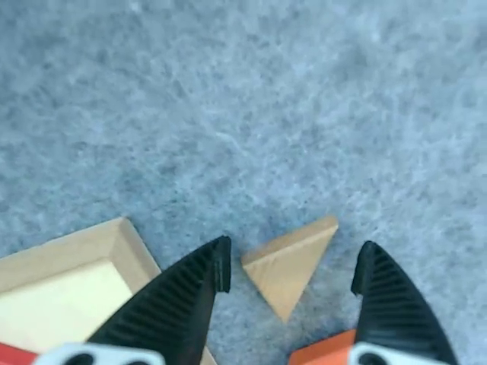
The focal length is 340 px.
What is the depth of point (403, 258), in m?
0.125
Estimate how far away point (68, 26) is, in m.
0.098
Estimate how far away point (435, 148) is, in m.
0.108
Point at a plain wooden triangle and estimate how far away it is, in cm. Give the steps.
Location: (291, 263)
Edge pixels: (263, 245), (314, 272)
Span in the image = sqrt((314 - 263)**2 + (272 - 245)**2) = 58 px
Physical span ~ 2.0 cm
Depth = focal length * physical span / span in the image = 340 * 2.0 / 58 = 11.7 cm
